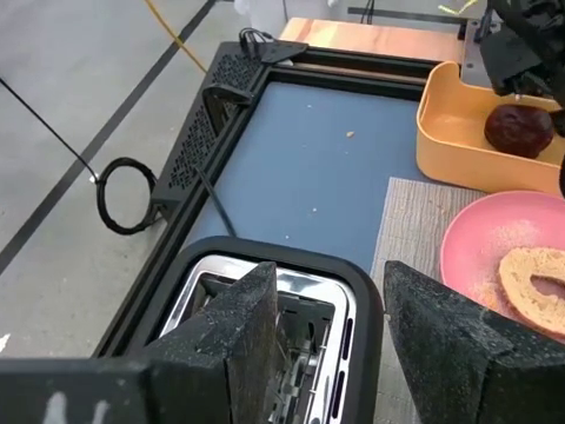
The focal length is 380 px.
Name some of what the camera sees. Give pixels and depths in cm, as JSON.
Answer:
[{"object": "toaster", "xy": [365, 343], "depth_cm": 19.1}]

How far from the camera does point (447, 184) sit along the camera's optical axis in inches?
17.51

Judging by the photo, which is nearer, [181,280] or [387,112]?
[181,280]

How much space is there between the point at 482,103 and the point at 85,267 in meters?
1.43

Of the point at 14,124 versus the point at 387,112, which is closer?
the point at 387,112

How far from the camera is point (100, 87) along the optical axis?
2.05 m

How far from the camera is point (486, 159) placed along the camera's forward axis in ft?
1.25

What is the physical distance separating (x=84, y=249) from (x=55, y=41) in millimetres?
1563

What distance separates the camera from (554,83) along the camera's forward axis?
0.27 metres

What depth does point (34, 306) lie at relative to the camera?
137.9 centimetres

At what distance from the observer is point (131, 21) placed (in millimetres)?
2401

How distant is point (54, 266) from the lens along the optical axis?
1.46 metres

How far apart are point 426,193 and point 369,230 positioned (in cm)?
8.5

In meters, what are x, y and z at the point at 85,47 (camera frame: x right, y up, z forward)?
(-1.153, 0.963, 2.286)

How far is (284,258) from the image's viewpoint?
8.68 inches

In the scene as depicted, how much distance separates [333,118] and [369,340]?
397 mm

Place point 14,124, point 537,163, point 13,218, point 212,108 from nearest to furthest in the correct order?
point 537,163 → point 212,108 → point 13,218 → point 14,124

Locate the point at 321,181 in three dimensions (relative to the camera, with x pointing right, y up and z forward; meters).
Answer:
(0.050, 0.037, 0.475)
